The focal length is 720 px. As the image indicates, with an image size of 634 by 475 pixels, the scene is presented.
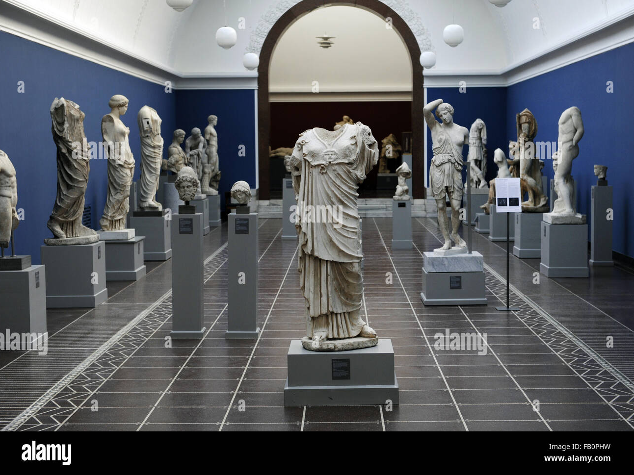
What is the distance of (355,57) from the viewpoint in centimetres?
3194

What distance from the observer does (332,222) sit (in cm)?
596

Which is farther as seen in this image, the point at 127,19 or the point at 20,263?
the point at 127,19

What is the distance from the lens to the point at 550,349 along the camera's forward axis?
777cm

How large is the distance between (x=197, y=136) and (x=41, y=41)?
26.2 feet

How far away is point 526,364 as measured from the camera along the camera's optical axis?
7.26m

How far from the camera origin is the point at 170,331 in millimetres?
8779

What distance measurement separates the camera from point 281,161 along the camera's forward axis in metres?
30.3

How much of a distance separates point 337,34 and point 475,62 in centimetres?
986

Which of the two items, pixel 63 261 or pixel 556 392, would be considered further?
pixel 63 261

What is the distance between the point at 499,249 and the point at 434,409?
9818 mm

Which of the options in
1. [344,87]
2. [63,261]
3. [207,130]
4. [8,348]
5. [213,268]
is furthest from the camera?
[344,87]

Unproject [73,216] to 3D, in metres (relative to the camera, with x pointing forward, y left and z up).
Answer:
(10.39, 3.53, 0.31)

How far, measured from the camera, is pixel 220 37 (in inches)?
656

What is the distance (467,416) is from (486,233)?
1254 centimetres

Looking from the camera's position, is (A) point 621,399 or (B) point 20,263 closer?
(A) point 621,399

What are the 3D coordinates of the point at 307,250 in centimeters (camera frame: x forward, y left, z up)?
(602, 8, -11)

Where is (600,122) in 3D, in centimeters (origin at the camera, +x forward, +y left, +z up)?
(1458, -577, 235)

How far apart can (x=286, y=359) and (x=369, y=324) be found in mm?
1767

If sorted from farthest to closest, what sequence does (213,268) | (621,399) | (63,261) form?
(213,268)
(63,261)
(621,399)

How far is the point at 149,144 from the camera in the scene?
1455 cm

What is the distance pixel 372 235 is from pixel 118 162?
7540mm

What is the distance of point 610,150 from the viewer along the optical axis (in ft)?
46.2
